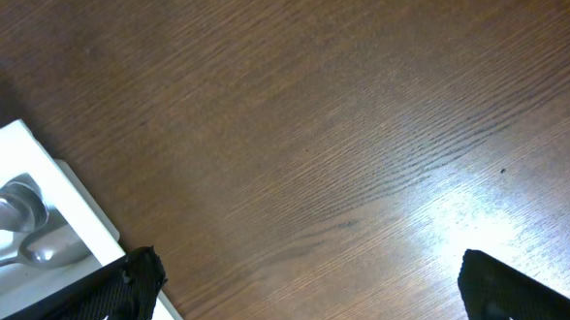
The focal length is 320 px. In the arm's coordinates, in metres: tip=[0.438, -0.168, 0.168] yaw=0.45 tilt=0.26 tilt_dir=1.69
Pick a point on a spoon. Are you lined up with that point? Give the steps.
Spoon: at (52, 247)
Going straight down, the gripper lands at: (290, 153)
Error right in the picture ~ -0.190 m
Error up in the picture ~ -0.070 m
Picture right, in the arm's axes = (cos(yaw), sin(yaw)) = (cos(0.45), sin(0.45)) = (0.900, 0.435)
Picture up, in the arm's axes = (-sin(yaw), cos(yaw)) = (-0.435, 0.900)
Move = error right * picture right + error up * picture up = -0.190 * (0.900, 0.435) + (-0.070) * (-0.435, 0.900) = (-0.141, -0.146) m
Target = tip + move = (0.438, -0.168) + (-0.141, -0.146) = (0.297, -0.314) m
Length of the move = sqrt((-0.141)**2 + (-0.146)**2) = 0.203 m
Lined up (within 0.02 m)? 0.203 >= 0.02, so no
